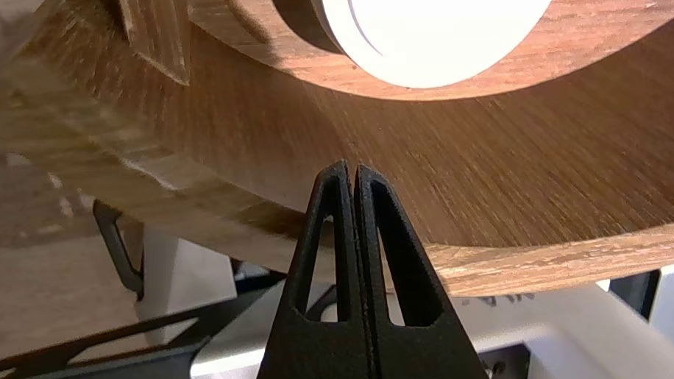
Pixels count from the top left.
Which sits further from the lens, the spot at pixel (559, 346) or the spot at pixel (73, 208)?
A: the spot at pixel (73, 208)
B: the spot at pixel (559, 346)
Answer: A
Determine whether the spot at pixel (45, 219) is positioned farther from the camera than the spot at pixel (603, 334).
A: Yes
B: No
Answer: A
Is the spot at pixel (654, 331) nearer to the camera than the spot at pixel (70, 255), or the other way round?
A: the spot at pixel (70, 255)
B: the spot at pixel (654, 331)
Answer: B
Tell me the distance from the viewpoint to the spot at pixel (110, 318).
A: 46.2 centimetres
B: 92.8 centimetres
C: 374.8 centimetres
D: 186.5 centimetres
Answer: B
